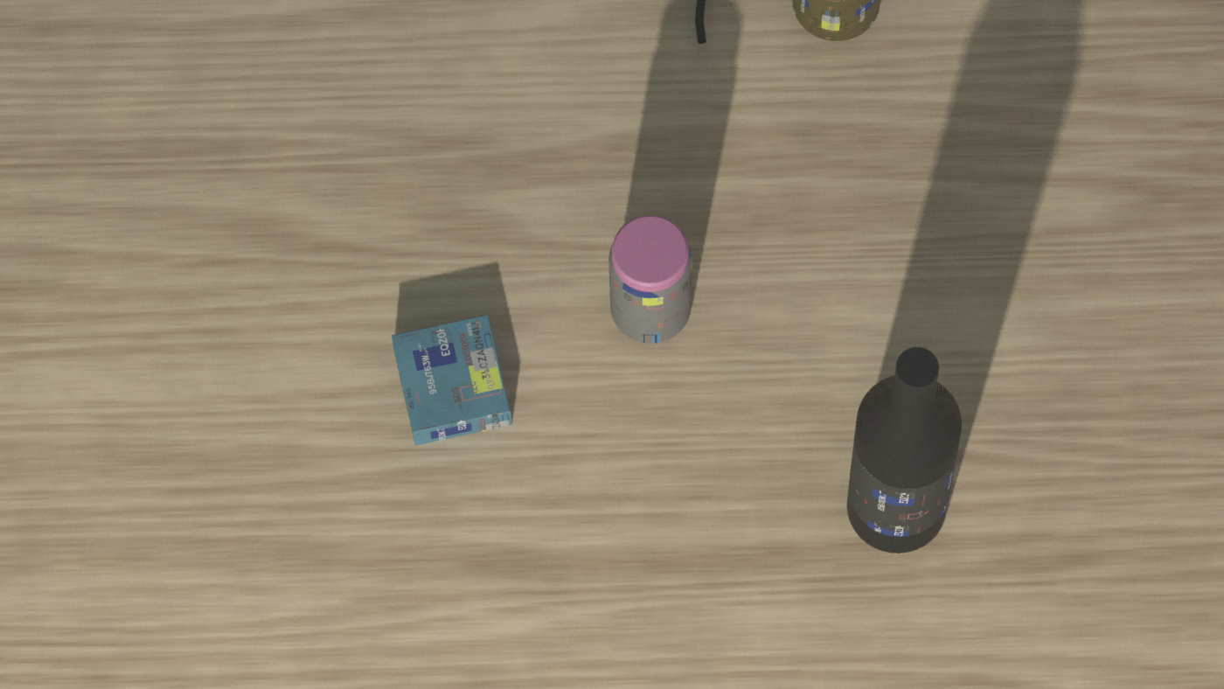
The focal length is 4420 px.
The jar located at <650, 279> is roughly 0.06 m across.
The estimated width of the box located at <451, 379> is 0.08 m.
